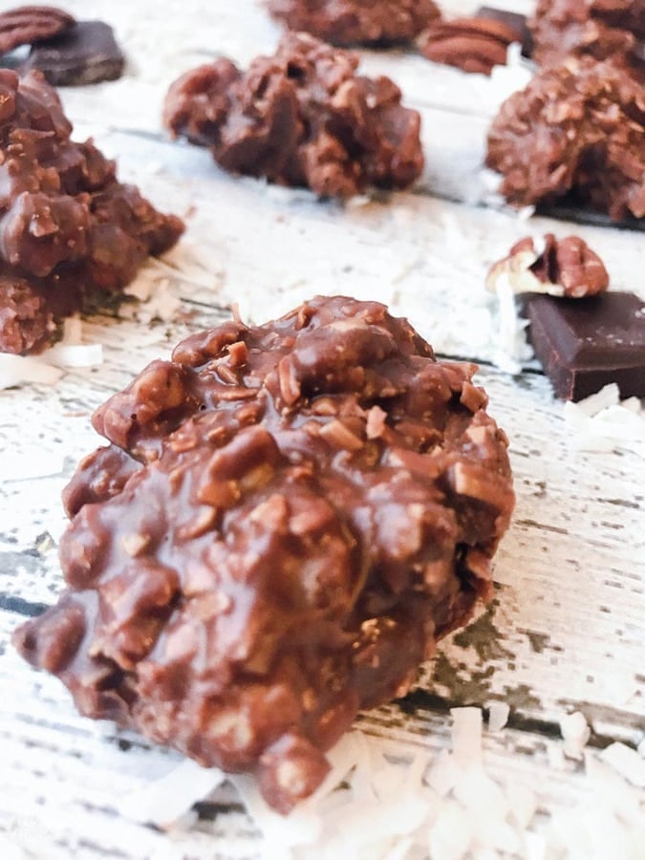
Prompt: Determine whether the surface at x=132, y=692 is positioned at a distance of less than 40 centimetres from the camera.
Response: yep

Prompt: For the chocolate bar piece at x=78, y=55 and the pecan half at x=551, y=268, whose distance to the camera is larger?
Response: chocolate bar piece

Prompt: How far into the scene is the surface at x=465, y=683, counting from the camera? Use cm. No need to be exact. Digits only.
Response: 20

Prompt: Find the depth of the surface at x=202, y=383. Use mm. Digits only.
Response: 209

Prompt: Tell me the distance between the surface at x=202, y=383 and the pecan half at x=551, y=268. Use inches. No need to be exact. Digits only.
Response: 3

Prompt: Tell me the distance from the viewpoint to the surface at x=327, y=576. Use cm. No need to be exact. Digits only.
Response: 18

